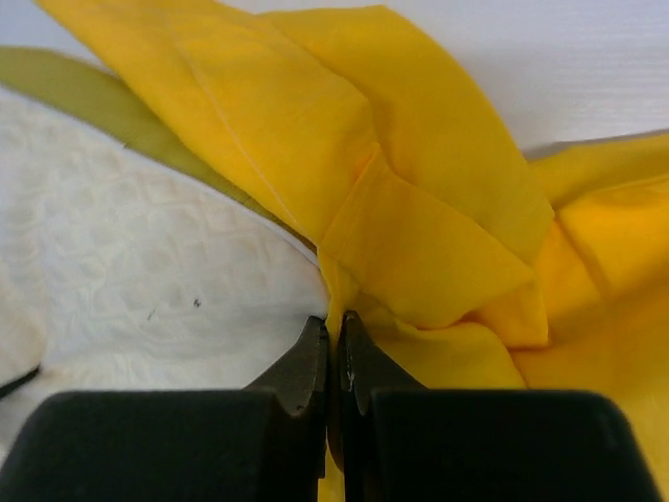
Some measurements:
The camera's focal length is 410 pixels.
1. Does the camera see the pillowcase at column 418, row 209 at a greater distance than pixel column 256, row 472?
Yes.
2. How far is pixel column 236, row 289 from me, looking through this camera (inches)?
Maybe 6.1in.
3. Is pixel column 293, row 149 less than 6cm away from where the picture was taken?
No.
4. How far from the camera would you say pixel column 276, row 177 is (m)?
About 0.145m.
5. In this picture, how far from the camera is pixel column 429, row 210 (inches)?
Close to 6.2in.
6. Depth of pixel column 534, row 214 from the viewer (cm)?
About 16.6cm from the camera.
